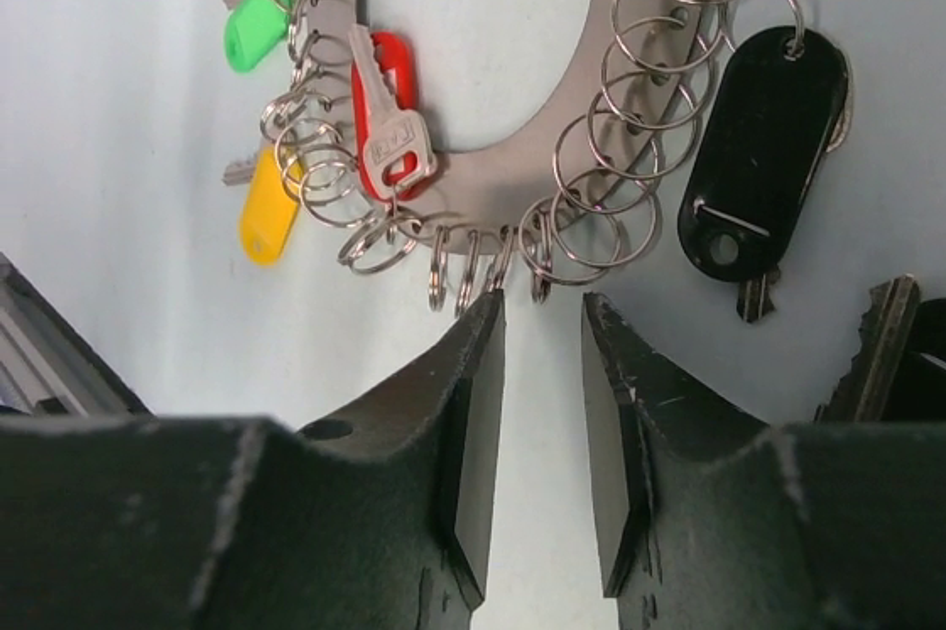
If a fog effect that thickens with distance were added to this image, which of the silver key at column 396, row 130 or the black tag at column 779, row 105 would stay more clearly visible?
the black tag
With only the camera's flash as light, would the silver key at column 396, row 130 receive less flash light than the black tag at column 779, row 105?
yes
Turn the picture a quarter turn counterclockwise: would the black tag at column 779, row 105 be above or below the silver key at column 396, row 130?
above
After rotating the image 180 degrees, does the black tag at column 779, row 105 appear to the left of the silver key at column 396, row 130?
yes
